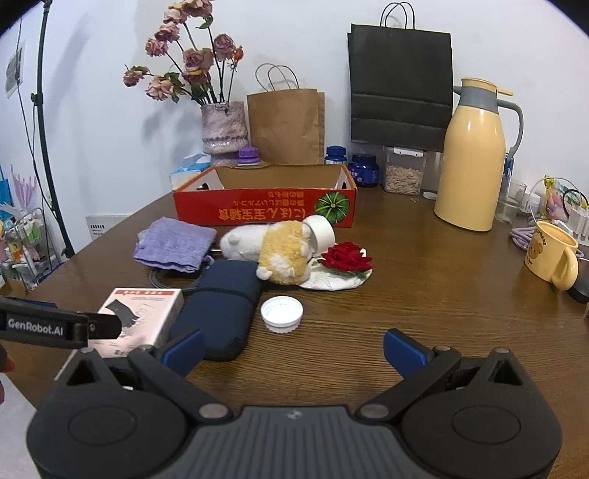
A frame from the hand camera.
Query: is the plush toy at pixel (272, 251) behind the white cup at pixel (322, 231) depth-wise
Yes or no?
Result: no
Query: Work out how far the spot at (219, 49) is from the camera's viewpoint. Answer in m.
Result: Its depth is about 0.472 m.
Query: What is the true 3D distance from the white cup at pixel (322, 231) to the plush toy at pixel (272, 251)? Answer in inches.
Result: Best guess: 3.1 in.
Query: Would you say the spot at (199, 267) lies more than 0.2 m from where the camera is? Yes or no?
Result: yes
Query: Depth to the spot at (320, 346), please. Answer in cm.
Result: It's roughly 24.5 cm from the lens.
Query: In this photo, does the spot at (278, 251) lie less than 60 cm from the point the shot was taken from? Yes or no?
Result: yes
